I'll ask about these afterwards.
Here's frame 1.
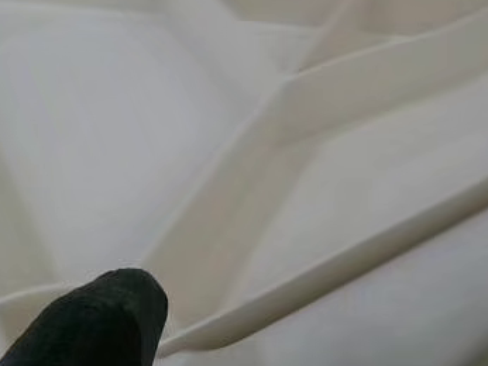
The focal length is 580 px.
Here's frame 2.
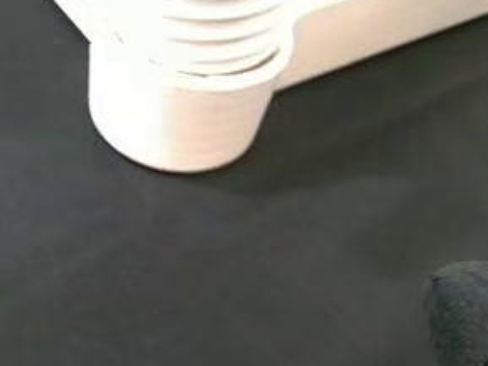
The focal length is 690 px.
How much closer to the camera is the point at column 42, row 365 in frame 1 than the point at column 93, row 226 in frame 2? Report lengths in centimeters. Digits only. 13.8
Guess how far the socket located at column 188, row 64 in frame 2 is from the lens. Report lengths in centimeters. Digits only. 19.7
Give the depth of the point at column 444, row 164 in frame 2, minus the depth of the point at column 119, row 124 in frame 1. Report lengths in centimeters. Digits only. 7.0
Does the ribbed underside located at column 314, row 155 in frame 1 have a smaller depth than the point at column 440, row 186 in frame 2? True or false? true
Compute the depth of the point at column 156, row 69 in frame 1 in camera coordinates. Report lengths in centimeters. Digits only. 21.5
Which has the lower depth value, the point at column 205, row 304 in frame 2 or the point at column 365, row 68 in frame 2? point at column 205, row 304 in frame 2
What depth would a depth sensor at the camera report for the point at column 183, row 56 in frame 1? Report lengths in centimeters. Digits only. 22.0
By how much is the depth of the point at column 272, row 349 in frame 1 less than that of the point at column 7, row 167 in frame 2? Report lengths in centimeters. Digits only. 8.3
